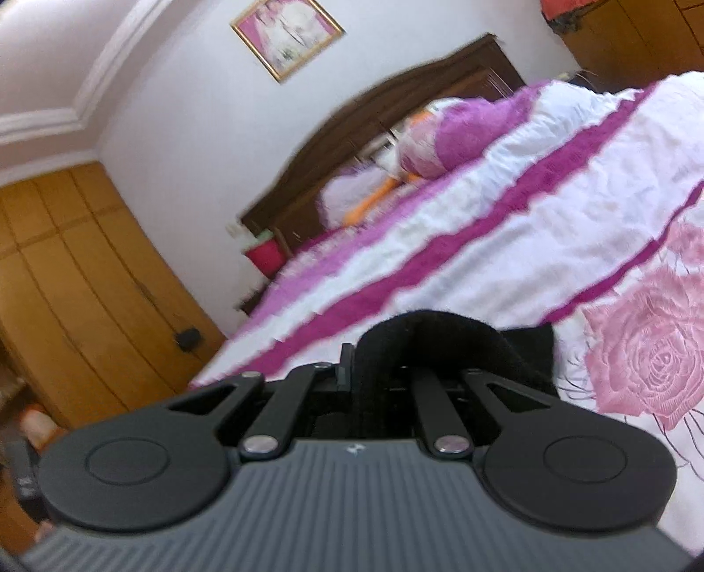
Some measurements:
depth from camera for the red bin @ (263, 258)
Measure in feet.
7.0ft
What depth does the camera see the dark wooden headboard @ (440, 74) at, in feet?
5.6ft
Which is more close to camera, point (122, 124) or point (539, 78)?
point (539, 78)
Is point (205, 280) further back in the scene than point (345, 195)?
yes
